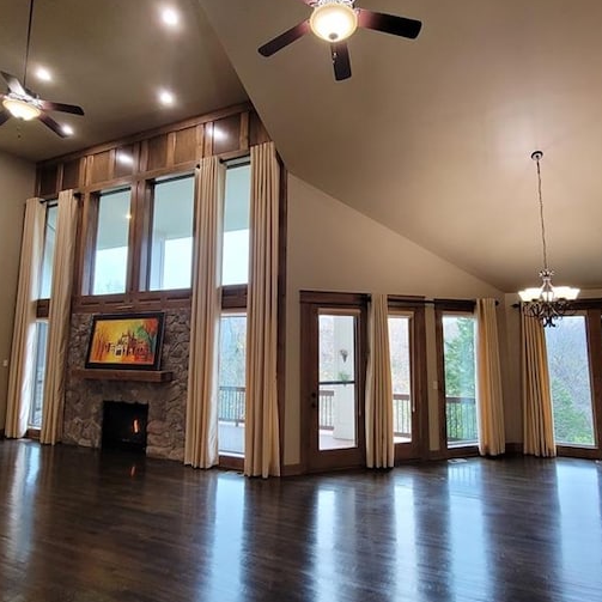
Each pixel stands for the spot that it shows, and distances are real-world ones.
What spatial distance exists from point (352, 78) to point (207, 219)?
121 inches

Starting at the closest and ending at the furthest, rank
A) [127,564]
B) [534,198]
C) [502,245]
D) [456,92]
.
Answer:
1. [127,564]
2. [456,92]
3. [534,198]
4. [502,245]

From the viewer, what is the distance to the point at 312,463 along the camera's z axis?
558cm

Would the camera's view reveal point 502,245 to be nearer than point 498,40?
No

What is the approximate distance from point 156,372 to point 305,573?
4.09 meters

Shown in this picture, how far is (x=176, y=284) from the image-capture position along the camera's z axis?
6760 mm

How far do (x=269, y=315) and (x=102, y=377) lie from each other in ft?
10.4

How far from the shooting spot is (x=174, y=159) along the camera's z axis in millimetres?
6862

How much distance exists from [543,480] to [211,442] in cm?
434

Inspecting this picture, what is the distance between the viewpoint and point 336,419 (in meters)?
5.91

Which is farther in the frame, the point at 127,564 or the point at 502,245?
the point at 502,245

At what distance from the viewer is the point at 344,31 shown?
276 centimetres

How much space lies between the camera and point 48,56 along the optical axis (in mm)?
5325

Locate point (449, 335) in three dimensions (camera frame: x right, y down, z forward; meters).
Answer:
(2.35, 0.54, 6.55)

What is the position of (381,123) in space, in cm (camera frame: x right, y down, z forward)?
(87, -192, 448)

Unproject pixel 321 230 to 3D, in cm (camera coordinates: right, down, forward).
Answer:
(29, -100, 588)

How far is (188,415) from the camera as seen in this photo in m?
6.04

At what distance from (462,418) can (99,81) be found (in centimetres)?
719

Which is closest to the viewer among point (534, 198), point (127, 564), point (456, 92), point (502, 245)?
point (127, 564)

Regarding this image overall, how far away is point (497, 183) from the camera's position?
187 inches

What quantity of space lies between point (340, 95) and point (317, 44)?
1.78ft

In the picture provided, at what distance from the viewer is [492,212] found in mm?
5195
